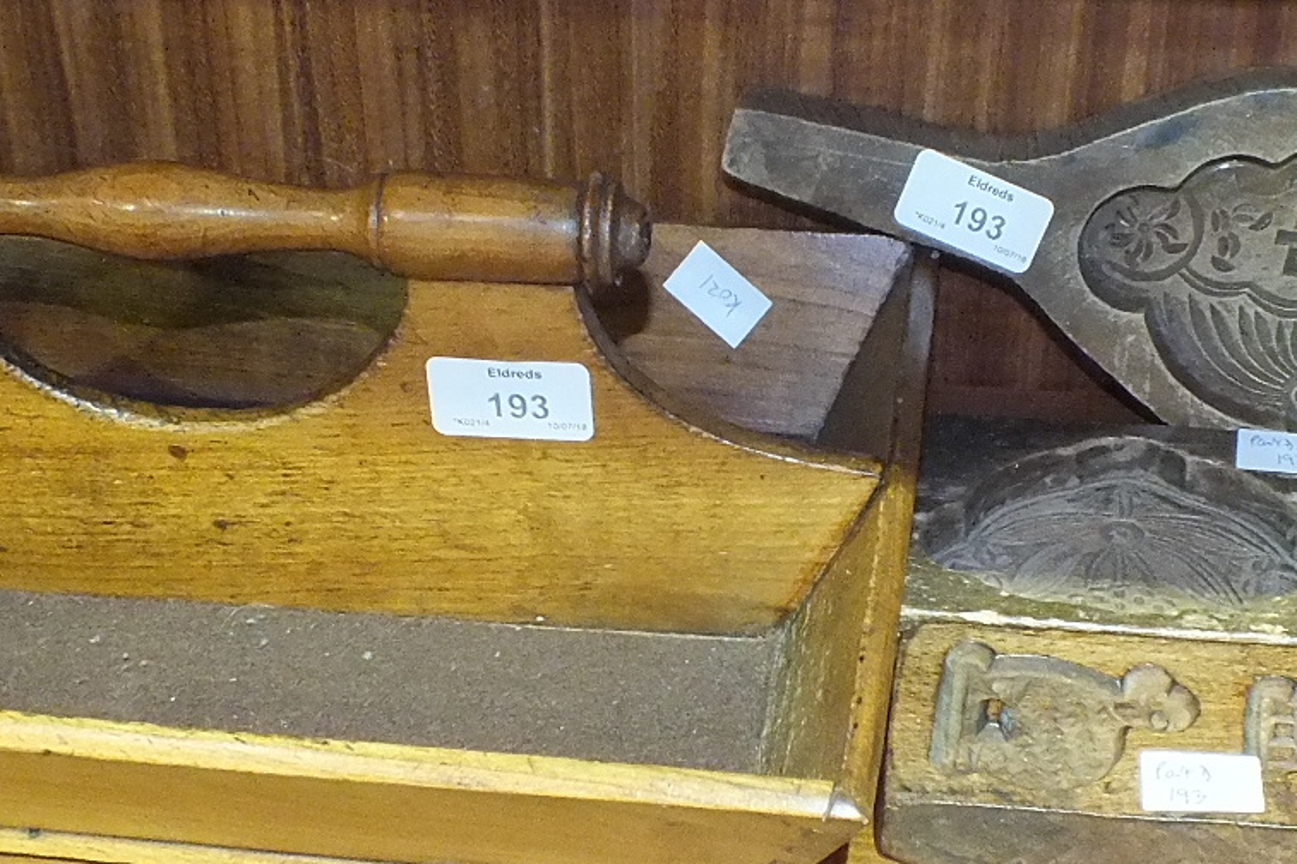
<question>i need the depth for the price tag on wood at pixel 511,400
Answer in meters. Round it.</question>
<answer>About 0.76 m</answer>
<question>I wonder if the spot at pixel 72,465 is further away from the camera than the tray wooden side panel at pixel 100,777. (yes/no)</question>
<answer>Yes</answer>
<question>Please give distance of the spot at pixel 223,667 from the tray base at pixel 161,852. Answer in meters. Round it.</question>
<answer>About 0.09 m</answer>
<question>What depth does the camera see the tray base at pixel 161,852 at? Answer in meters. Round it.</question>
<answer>About 0.73 m</answer>
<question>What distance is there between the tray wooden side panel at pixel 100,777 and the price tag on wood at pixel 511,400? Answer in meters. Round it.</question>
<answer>About 0.15 m</answer>
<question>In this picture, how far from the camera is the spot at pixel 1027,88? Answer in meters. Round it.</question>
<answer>About 0.82 m</answer>
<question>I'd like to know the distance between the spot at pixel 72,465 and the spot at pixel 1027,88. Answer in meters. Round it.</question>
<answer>About 0.29 m</answer>
